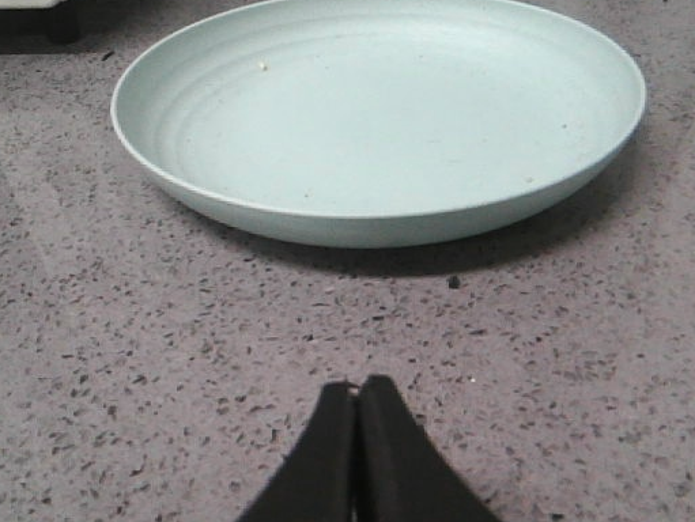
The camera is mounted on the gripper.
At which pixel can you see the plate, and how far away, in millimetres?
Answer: <378, 114>, 286 millimeters
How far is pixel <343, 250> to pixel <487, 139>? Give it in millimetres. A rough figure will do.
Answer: 86
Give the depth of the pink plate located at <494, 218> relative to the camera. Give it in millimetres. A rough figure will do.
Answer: can't see any pink plate
